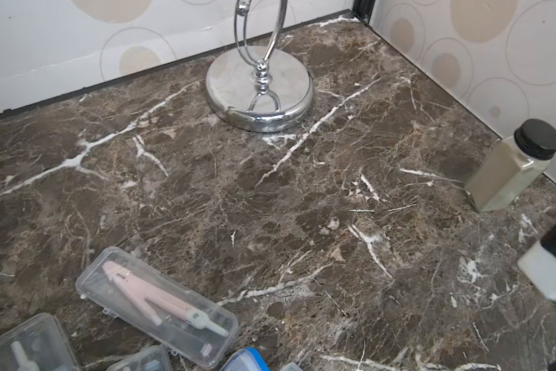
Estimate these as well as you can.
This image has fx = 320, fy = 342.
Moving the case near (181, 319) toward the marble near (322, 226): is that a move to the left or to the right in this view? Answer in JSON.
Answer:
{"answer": "right"}
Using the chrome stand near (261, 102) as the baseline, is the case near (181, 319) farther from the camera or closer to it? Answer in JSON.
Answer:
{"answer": "closer"}
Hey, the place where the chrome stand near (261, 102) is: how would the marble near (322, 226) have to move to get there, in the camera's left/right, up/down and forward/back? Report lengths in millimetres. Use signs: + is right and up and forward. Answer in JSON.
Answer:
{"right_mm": -77, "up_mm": 146, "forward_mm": 53}
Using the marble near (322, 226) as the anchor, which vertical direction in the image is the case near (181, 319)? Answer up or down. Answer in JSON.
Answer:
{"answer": "down"}
